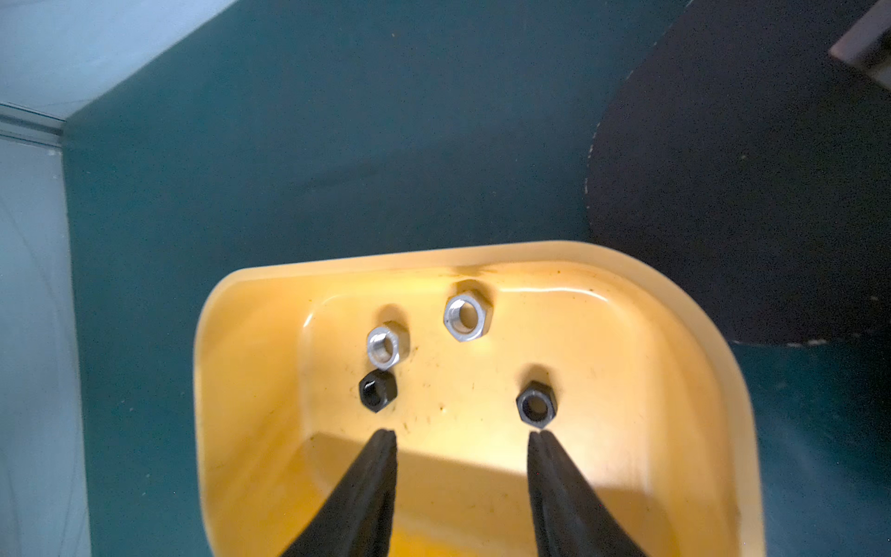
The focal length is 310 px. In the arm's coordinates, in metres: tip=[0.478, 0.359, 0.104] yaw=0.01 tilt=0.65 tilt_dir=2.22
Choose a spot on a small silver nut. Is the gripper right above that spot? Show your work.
Small silver nut: pixel (468, 308)
Spot straight below the gripper: (515, 382)
Gap right in the image ≈ -0.023 m
Gap up in the image ≈ 0.036 m
Image right, in the arm's axes = (cos(yaw), sin(yaw)) = (cos(0.01), sin(0.01)) = (1.000, 0.010)
Image up, in the arm's axes = (-sin(yaw), cos(yaw)) = (-0.010, 1.000)
Move = gap right × image right + gap up × image up = -0.023 × (1.000, 0.010) + 0.036 × (-0.010, 1.000) = (-0.023, 0.036) m
Target = tip + move = (0.478, 0.359) + (-0.023, 0.036) = (0.455, 0.395) m
Distance to move = √((-0.023)² + 0.036²) = 0.043 m
Lined up (within 0.02 m)? 0.043 ≥ 0.02, so no
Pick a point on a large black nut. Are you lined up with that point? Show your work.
Large black nut: pixel (536, 401)
Spot straight below the gripper: (515, 382)
Gap right in the image ≈ 0.012 m
Gap up in the image ≈ -0.005 m
Image right, in the arm's axes = (cos(yaw), sin(yaw)) = (cos(0.01), sin(0.01)) = (1.000, 0.010)
Image up, in the arm's axes = (-sin(yaw), cos(yaw)) = (-0.010, 1.000)
Move = gap right × image right + gap up × image up = 0.012 × (1.000, 0.010) + (-0.005) × (-0.010, 1.000) = (0.012, -0.005) m
Target = tip + move = (0.478, 0.359) + (0.012, -0.005) = (0.490, 0.354) m
Distance to move = √(0.012² + (-0.005)²) = 0.013 m
Lined up (within 0.02 m)? 0.013 < 0.02, so yes
